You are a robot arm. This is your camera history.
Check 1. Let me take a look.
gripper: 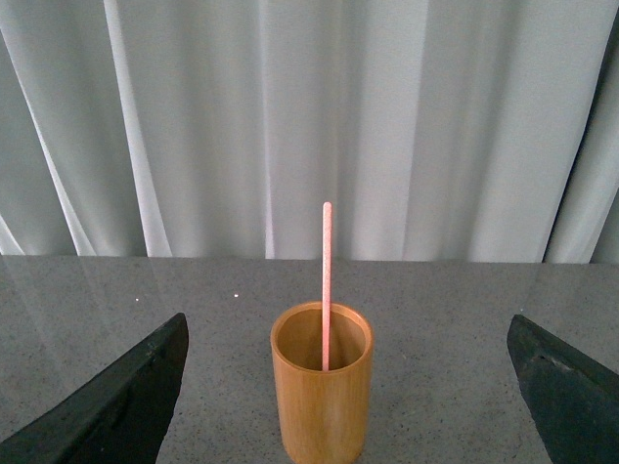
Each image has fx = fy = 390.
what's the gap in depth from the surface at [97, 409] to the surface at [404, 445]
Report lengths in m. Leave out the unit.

0.300

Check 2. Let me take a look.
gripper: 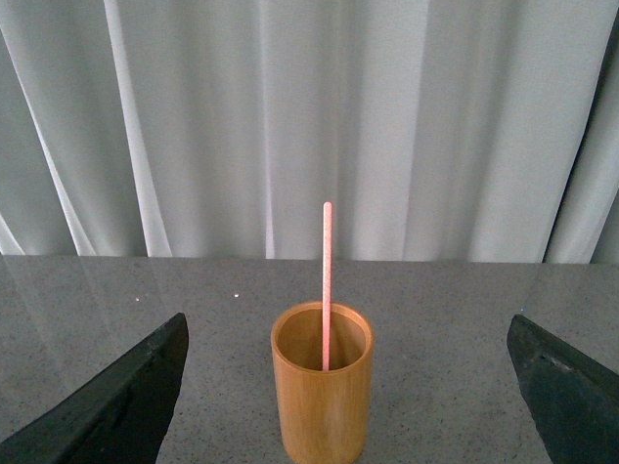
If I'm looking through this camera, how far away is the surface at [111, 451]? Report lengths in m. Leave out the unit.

0.068

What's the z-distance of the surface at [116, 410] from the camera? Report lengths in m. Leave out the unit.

0.069

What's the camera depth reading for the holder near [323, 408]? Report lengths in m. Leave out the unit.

0.298

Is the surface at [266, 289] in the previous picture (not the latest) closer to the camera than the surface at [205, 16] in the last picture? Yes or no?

No

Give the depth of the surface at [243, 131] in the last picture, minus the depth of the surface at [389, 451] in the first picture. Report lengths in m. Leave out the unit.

0.223

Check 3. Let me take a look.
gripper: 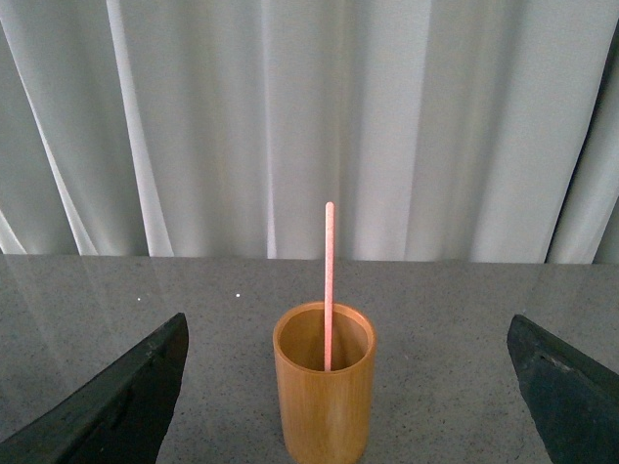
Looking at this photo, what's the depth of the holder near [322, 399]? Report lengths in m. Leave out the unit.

0.291

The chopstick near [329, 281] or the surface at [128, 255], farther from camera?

surface at [128, 255]

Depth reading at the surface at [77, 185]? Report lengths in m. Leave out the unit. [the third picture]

0.590

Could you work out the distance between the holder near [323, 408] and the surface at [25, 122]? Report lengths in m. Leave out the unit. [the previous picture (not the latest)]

0.596

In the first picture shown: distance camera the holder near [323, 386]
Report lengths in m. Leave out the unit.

0.286

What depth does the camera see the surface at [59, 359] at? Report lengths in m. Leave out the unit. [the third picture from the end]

0.464

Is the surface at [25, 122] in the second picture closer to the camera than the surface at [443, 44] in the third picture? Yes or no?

No

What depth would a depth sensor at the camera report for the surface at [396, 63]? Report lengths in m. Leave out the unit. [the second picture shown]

0.489

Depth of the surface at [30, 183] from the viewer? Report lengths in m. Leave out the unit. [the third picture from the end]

0.620

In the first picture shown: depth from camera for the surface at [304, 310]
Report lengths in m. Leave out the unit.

0.342

